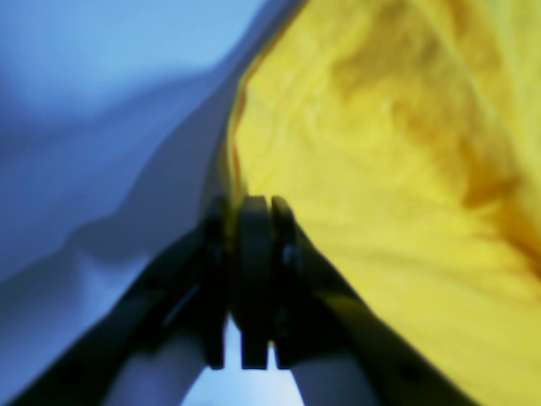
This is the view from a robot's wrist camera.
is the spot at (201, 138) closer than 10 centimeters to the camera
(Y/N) N
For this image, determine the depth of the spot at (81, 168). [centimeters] 13.0 centimeters
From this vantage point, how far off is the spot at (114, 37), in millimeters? 137 millimeters
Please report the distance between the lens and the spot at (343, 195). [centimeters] 16.0 centimeters
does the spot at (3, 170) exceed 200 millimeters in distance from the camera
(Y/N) N
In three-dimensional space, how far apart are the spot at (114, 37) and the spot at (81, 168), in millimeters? 47 millimeters
